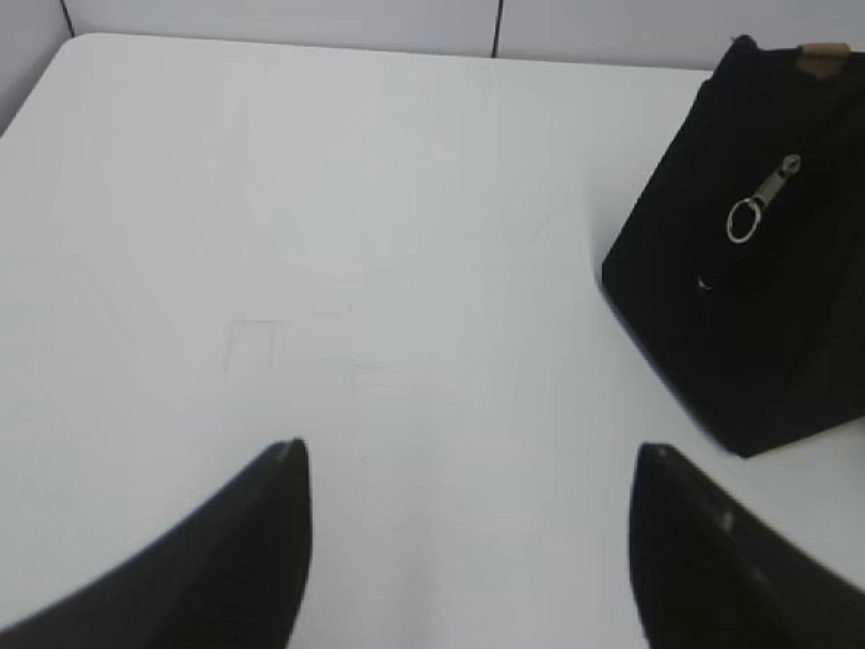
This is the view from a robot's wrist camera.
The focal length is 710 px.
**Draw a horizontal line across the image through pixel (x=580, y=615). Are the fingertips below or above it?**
Above

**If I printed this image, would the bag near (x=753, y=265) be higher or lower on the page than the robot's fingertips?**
Higher

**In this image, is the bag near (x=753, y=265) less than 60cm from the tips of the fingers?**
Yes

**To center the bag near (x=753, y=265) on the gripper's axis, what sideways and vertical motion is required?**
Right: 13.5cm, down: 3.0cm

